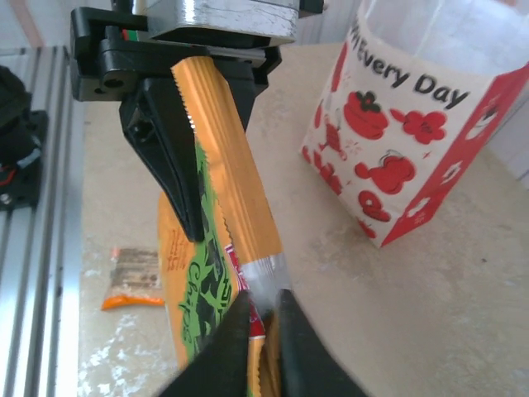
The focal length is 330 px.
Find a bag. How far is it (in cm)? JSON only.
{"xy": [402, 121], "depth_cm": 31.7}
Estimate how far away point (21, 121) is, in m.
0.472
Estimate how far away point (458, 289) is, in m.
0.430
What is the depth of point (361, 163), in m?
0.389
